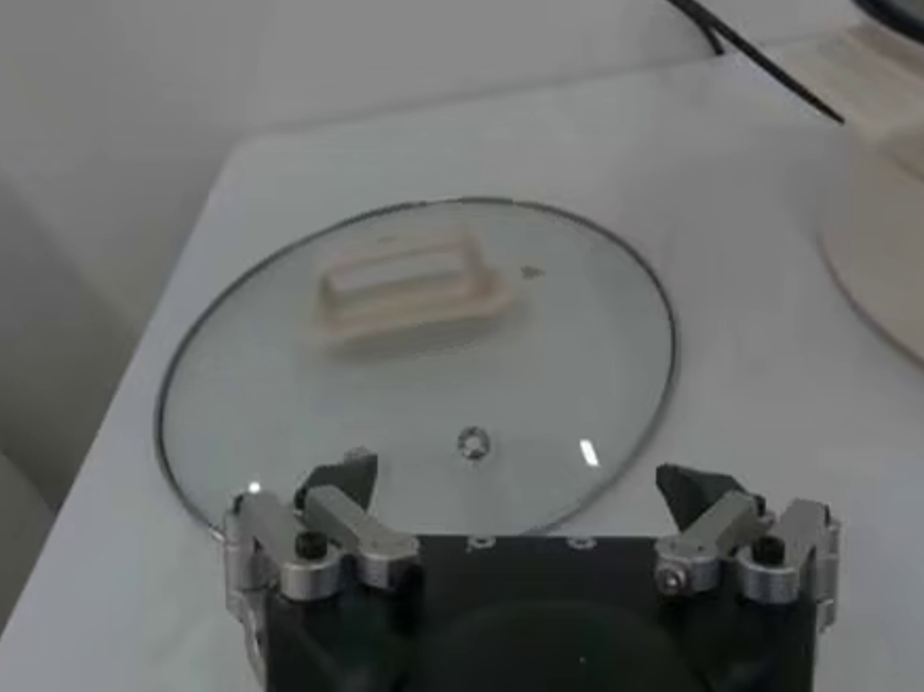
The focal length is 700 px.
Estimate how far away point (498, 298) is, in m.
0.355
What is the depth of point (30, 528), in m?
0.687
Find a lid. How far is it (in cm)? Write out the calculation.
Location: (448, 340)
Edges: (172, 362), (674, 370)
Apparent size = sqrt((674 - 172)^2 + (370 - 362)^2) = 502 px
Real size ≈ 27.8 cm
Distance = focal length * real size / apparent size = 700 * 27.8 / 502 = 38.8 cm
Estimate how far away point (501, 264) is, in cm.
42.2
